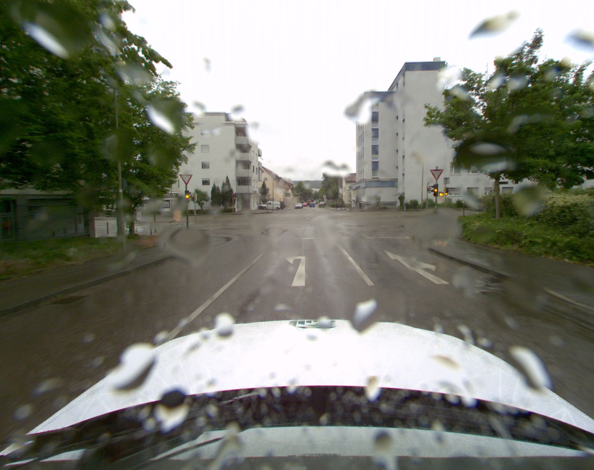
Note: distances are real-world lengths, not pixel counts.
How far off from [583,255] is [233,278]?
838cm

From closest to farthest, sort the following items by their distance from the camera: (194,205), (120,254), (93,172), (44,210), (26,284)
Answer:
(26,284) < (120,254) < (93,172) < (44,210) < (194,205)

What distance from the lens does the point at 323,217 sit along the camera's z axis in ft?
111

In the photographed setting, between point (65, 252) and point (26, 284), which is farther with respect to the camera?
point (65, 252)

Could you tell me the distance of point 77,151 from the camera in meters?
8.17

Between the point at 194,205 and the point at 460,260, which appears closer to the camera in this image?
the point at 460,260

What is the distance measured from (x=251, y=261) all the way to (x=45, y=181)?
6.75m

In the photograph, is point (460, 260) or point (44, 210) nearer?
point (460, 260)

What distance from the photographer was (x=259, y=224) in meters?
28.3

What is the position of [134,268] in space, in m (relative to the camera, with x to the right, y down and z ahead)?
(-4.48, 0.89, 8.25)

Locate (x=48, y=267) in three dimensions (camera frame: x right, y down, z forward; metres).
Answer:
(-6.34, 0.78, 7.72)

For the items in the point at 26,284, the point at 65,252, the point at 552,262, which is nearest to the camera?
the point at 26,284

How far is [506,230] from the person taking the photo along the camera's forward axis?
9457 millimetres

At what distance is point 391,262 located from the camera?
812 centimetres

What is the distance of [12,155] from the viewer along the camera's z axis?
317 inches

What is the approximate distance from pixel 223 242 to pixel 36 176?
8245 millimetres

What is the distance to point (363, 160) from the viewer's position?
51.2m

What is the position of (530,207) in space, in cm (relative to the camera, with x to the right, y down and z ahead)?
(875, -100, 1038)

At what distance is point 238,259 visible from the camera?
9.32 m

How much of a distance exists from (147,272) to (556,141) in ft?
73.6

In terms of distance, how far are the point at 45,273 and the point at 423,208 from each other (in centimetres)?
4137

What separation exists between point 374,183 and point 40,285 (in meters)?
47.1

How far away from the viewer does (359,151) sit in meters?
55.8
